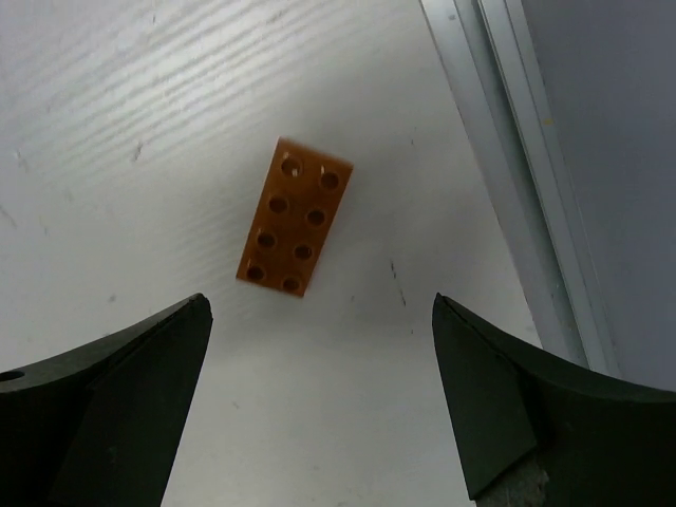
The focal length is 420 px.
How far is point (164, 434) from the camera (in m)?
0.113
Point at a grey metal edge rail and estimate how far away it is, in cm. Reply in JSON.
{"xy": [507, 128], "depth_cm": 18.0}
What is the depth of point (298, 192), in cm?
16.8
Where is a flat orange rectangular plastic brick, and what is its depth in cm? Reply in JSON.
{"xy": [295, 218], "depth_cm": 17.2}
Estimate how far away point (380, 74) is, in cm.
16.2
